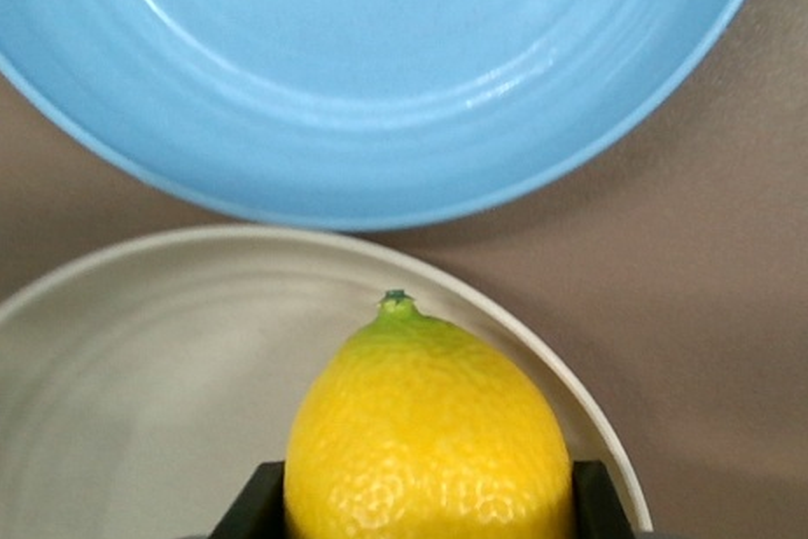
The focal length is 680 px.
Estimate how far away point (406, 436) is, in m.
0.120
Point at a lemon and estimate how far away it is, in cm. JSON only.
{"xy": [429, 471], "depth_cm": 11.7}
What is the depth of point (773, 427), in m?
0.177
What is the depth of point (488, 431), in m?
0.125
